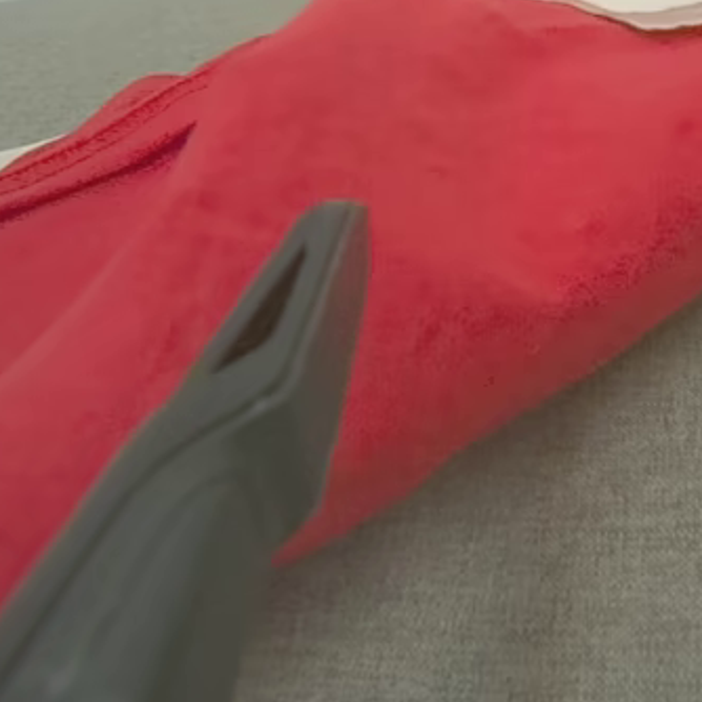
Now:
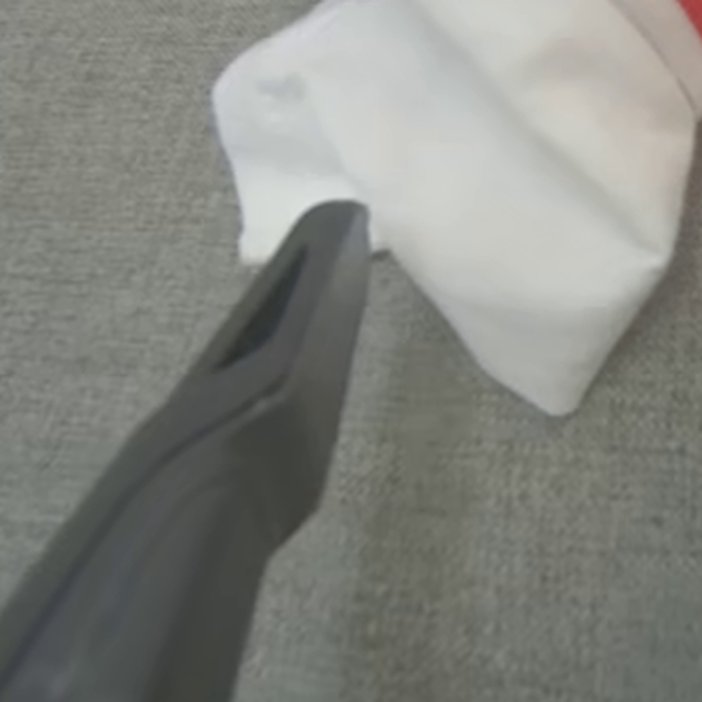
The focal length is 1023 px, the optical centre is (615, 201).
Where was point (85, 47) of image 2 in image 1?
hidden
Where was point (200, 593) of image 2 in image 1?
on the gripper
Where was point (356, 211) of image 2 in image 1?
on the gripper
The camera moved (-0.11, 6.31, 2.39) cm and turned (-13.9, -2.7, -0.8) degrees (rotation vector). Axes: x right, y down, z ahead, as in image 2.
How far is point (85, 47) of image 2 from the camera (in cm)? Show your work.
Match in image 1: hidden, so can't triangulate
Estimated depth ≈ 16.6 cm
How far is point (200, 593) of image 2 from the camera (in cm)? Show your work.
Match in image 1: it moves with the camera, so can't triangulate
Estimated depth ≈ 6.9 cm
